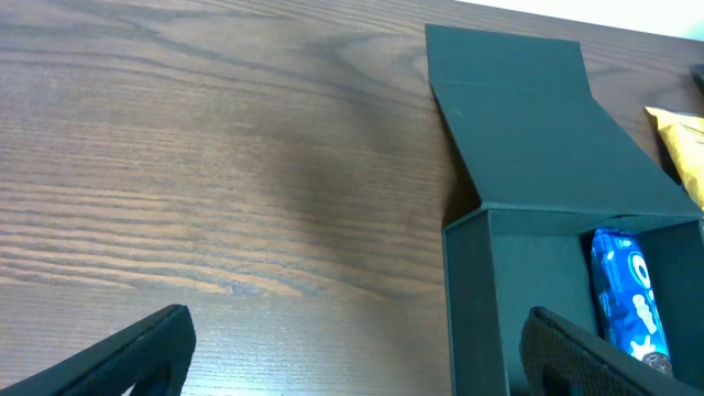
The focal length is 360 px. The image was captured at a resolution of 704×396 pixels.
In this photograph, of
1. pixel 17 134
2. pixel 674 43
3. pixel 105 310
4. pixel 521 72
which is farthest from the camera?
pixel 674 43

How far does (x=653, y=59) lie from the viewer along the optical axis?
45.9cm

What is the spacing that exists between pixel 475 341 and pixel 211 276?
21.8cm

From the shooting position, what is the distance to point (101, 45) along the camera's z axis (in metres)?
0.343

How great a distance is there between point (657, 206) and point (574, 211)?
0.078m

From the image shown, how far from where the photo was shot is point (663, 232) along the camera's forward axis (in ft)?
1.041

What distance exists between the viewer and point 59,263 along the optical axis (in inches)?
11.13

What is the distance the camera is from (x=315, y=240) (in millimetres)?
321

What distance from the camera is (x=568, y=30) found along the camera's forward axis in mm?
449

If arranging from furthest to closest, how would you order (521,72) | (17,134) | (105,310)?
(521,72), (17,134), (105,310)

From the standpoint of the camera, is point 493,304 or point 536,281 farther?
point 536,281

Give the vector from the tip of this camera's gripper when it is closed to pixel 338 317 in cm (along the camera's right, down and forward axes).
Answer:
(-1.3, 6.7, 20.9)

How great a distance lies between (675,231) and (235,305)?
384mm

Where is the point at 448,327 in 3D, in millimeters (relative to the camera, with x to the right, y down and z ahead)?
(83, 114, 316)

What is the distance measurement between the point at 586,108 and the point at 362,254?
301 millimetres

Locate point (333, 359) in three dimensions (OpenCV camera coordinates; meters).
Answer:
(-0.018, 0.133, 0.295)

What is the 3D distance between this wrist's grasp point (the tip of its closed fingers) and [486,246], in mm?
201

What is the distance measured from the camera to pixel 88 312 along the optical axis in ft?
0.906

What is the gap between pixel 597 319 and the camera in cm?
33.9

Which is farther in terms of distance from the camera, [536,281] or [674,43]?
[674,43]

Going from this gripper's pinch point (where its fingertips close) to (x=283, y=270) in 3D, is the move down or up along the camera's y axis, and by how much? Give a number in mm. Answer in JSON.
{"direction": "down", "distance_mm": 28}

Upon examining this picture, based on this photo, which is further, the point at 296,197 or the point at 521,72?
the point at 521,72

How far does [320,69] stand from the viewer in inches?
14.72

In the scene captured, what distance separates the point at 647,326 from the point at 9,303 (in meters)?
0.511

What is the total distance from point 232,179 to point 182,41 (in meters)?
0.159

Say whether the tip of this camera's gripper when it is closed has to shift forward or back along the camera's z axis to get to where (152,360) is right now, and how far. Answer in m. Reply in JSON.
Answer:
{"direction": "back", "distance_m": 0.017}

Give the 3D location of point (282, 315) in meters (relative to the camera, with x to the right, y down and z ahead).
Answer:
(-0.061, 0.097, 0.298)
